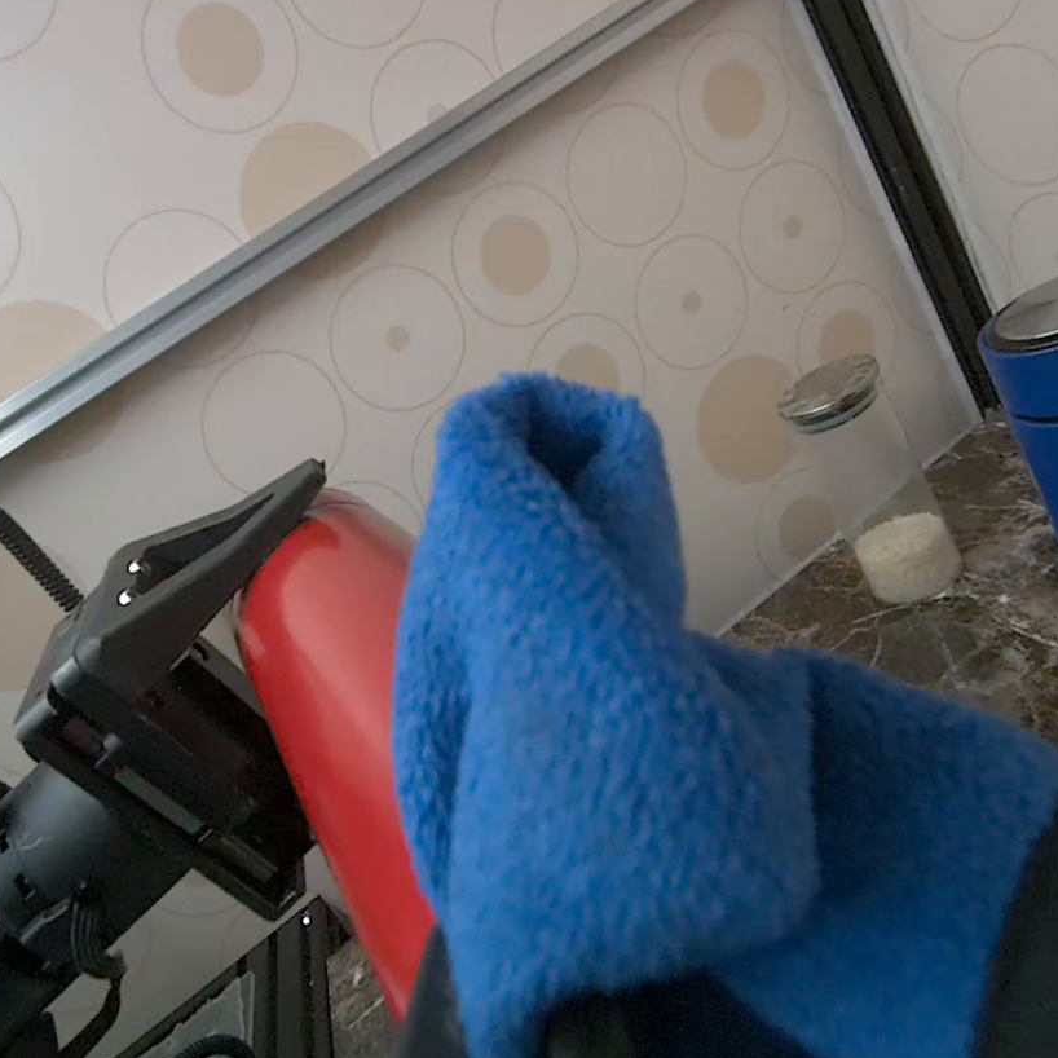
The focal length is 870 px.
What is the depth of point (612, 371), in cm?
72.0
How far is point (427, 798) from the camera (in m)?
0.085
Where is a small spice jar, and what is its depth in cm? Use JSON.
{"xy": [873, 486], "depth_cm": 57.6}
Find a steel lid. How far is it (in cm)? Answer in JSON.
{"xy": [829, 395], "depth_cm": 56.6}
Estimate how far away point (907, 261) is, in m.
0.782
